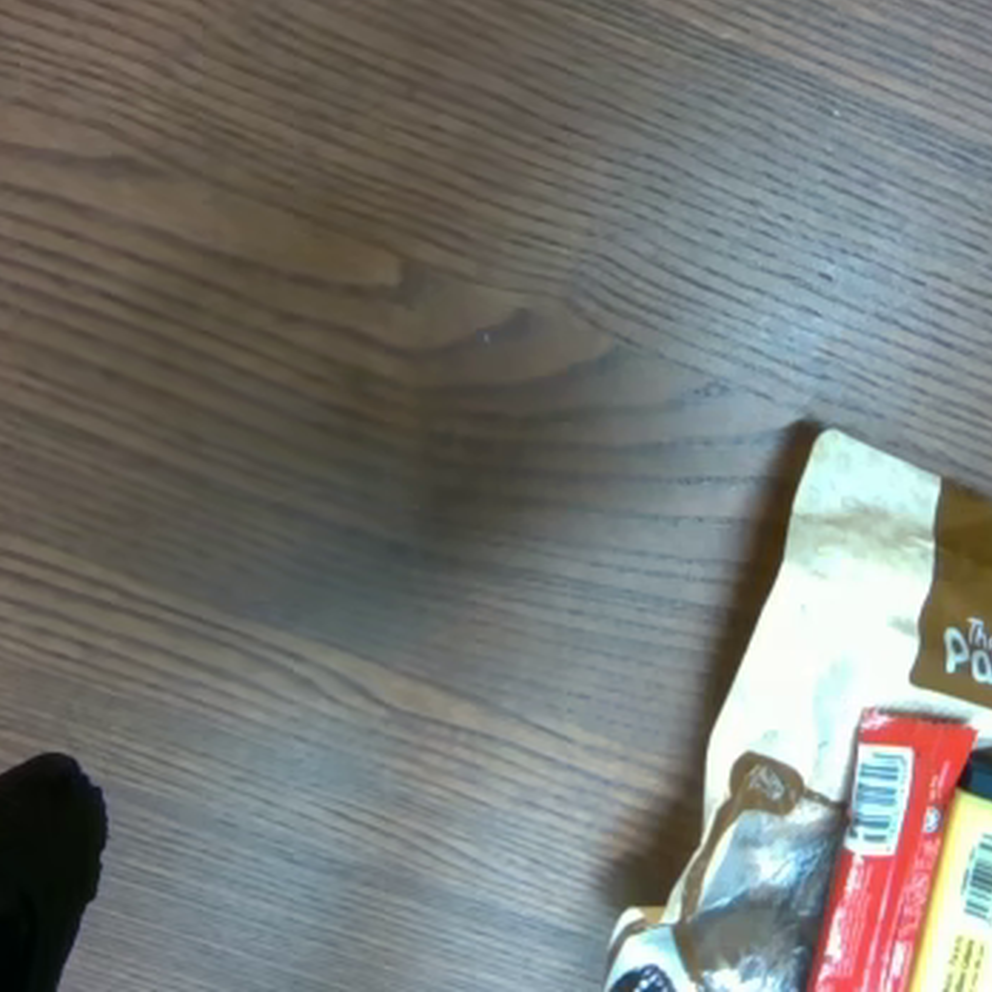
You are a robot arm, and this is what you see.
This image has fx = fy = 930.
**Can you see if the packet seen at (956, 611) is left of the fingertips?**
No.

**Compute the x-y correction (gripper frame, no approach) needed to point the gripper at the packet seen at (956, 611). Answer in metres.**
0.110 to the right, 0.077 down

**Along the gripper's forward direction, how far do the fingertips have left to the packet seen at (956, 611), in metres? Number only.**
0.150

